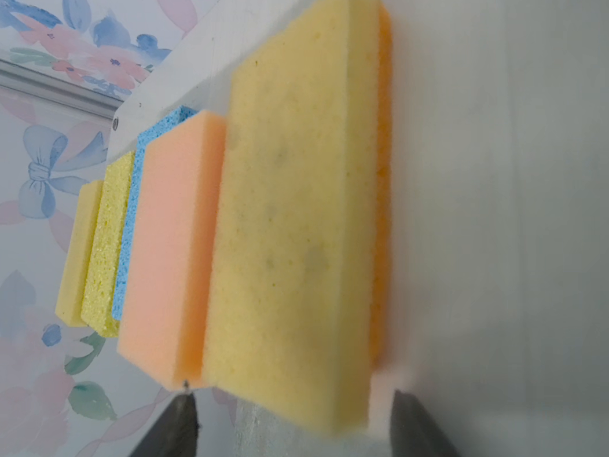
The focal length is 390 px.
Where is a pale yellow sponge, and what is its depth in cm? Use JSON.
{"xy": [285, 354], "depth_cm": 10.8}
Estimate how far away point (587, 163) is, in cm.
7.7
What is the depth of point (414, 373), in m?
0.10
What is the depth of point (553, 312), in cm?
7.7
